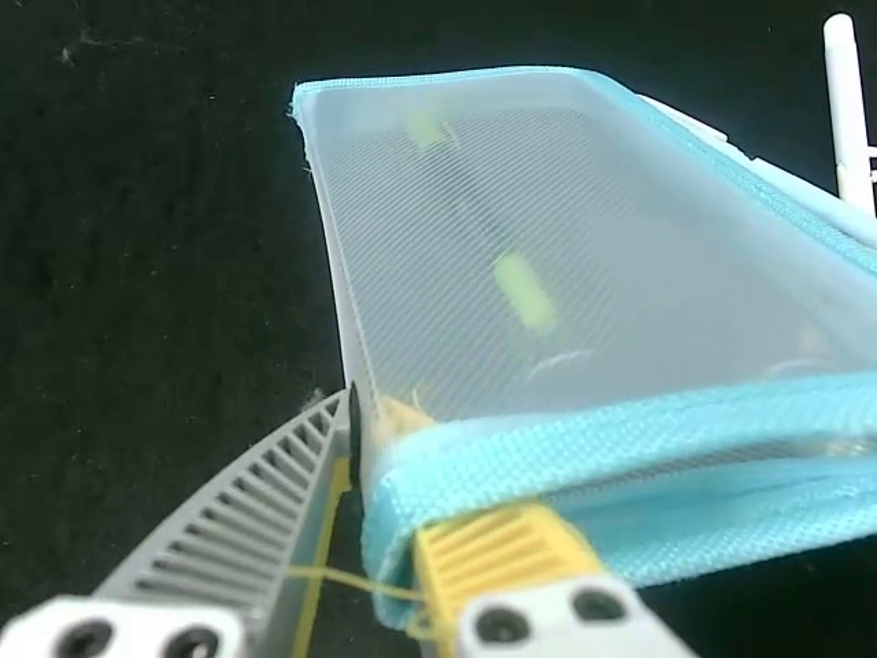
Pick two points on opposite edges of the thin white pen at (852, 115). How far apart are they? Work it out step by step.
Physical span ≈ 1.4 cm
Endpoints: (830, 117), (864, 114)
Apparent span = √((864 − 830)² + (117 − 114)²) = 34 px
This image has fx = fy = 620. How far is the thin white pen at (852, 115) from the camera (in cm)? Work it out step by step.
Depth = focal length × physical span / apparent span = 620 × 1.4 / 34 = 25.5 cm
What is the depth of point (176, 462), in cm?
23.5
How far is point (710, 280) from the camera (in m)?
0.21
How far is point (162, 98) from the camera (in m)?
0.27
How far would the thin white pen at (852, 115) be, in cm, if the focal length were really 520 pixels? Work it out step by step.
Depth = focal length × physical span / apparent span = 520 × 1.4 / 34 = 21.4 cm
